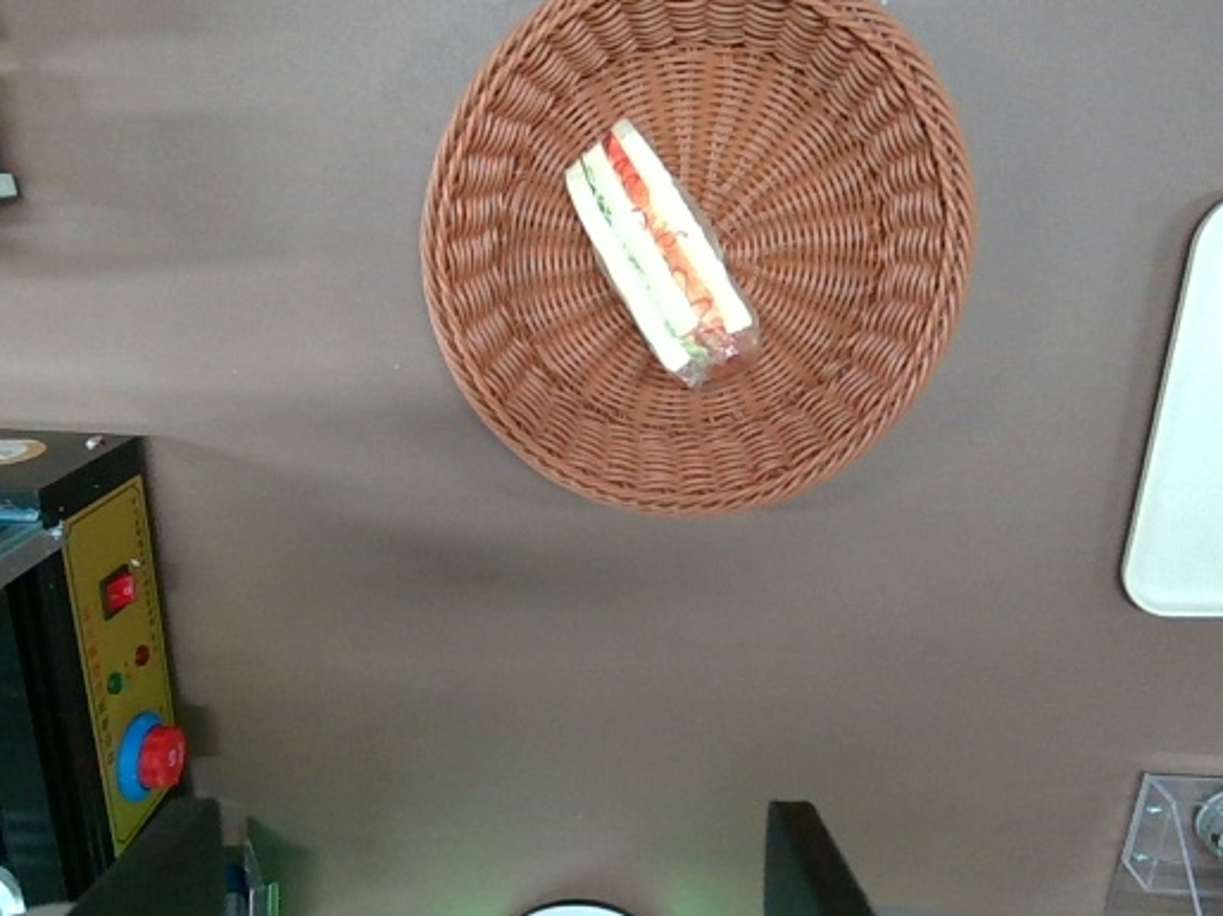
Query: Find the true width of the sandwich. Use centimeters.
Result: ~5.1 centimeters
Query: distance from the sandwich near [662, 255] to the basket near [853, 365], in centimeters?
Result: ~15.2 centimeters
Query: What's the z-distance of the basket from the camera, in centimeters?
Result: ~53.9 centimeters
